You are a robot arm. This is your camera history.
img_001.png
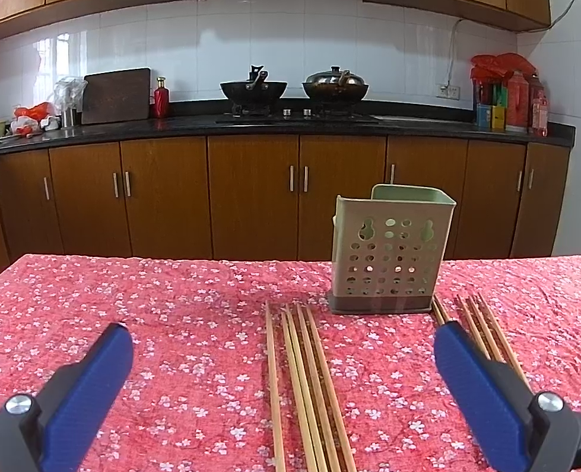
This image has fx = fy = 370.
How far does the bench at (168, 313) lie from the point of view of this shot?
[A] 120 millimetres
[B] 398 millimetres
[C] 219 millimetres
[B] 398 millimetres
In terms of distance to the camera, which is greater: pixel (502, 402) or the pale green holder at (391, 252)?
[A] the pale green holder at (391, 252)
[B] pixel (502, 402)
[A] the pale green holder at (391, 252)
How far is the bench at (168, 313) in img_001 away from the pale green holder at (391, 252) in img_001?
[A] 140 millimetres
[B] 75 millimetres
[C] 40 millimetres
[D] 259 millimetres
[D] 259 millimetres
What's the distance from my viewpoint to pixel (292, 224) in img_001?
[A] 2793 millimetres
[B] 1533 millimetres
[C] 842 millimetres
[B] 1533 millimetres
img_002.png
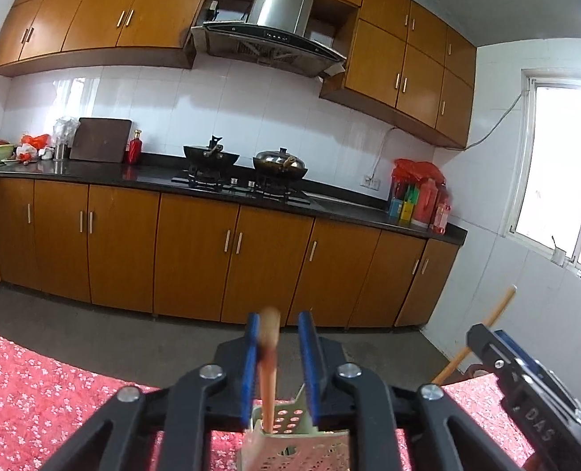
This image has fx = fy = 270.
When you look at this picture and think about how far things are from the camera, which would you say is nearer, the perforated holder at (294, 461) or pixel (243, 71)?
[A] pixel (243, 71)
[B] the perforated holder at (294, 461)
[B] the perforated holder at (294, 461)
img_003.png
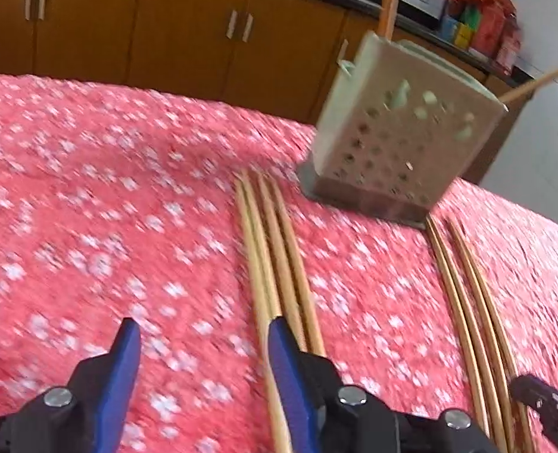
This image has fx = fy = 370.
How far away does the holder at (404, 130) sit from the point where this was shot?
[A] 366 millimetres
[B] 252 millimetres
[B] 252 millimetres
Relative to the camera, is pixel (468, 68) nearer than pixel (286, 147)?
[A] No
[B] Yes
[A] No
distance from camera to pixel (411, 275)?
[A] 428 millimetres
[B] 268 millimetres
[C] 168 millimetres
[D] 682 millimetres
[B] 268 millimetres
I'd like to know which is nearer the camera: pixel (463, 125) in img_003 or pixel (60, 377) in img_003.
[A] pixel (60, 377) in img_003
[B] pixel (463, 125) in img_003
[A] pixel (60, 377) in img_003
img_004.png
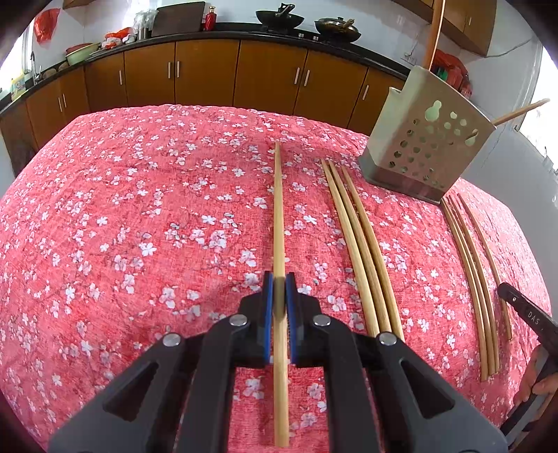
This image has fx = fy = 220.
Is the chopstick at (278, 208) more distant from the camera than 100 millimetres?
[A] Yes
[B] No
[A] Yes
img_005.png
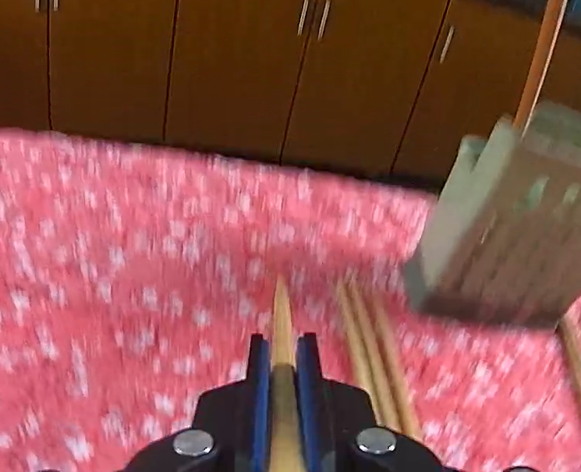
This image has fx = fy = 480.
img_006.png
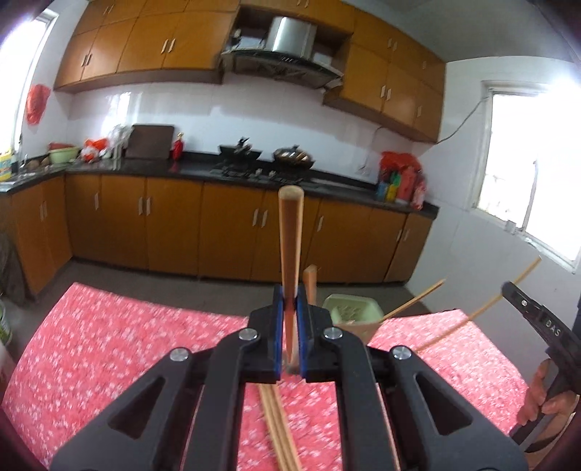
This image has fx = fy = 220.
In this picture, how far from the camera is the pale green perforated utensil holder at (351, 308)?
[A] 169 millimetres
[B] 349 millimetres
[B] 349 millimetres
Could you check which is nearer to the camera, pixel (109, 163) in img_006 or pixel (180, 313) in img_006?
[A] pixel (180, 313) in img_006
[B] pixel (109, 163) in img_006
[A] pixel (180, 313) in img_006
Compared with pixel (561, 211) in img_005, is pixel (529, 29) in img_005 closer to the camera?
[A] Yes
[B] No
[B] No
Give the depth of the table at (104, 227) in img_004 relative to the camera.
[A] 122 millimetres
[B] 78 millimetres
[A] 122 millimetres
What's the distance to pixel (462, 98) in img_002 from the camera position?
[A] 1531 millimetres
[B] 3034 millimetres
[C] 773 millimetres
[A] 1531 millimetres
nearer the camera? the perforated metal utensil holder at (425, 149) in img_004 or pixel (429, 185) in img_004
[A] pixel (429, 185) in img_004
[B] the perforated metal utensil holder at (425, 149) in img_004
[B] the perforated metal utensil holder at (425, 149) in img_004
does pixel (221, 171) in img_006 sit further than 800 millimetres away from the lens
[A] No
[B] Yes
[B] Yes
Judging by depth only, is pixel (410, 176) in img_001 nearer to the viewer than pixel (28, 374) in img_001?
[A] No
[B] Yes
[A] No
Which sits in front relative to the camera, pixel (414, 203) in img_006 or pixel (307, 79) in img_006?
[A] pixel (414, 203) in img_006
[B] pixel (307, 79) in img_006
[B] pixel (307, 79) in img_006
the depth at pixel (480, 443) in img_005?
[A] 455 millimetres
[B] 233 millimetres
[B] 233 millimetres
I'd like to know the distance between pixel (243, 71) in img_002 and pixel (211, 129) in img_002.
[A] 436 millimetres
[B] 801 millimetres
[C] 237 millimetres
[A] 436 millimetres
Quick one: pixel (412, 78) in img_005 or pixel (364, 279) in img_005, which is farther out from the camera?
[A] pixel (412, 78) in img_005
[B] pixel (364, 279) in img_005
[A] pixel (412, 78) in img_005
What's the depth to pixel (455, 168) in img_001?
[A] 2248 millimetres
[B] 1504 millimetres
[B] 1504 millimetres
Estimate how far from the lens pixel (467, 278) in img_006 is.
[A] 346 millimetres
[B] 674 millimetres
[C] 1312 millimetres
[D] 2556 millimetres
[C] 1312 millimetres
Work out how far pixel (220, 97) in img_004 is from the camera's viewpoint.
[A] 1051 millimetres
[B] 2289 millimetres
[A] 1051 millimetres
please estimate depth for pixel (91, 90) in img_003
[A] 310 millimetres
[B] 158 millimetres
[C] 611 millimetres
[A] 310 millimetres
